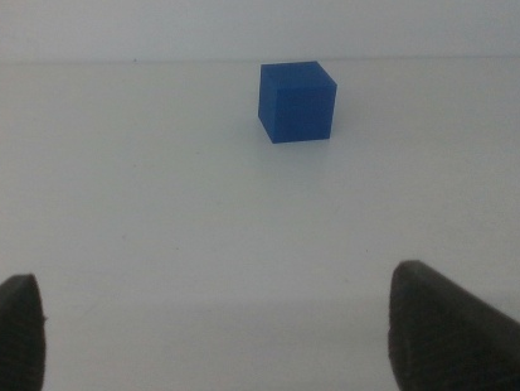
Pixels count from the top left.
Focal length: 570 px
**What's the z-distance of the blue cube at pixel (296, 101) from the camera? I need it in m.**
~0.462 m

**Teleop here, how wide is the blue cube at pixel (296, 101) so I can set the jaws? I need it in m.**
~0.066 m

